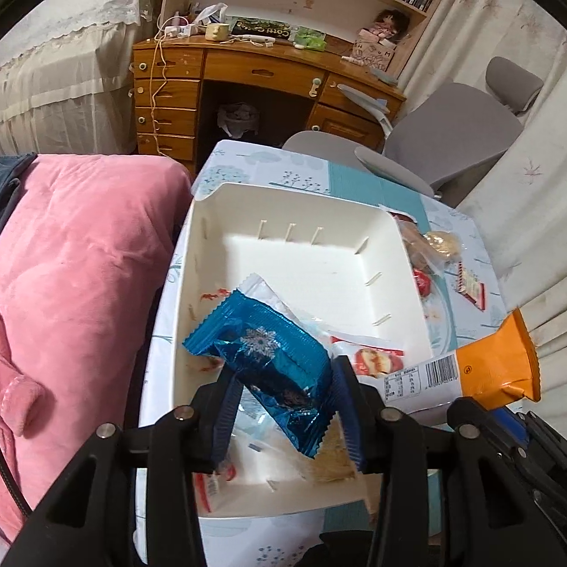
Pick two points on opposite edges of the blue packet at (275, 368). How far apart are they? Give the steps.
Real size ≈ 3.5 cm
Edge pixels: (253, 394), (307, 333)
Size in the image = √((307 - 253)² + (394 - 333)²) = 81 px
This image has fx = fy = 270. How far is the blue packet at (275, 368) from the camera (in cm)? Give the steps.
Distance from the camera = focal length × real size / size in the image = 270 × 3.5 / 81 = 11.7 cm
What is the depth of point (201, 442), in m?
0.067
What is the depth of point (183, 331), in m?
0.215
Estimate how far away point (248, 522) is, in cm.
20.2
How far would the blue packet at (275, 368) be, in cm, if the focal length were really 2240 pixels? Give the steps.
Distance from the camera = focal length × real size / size in the image = 2240 × 3.5 / 81 = 96.8 cm
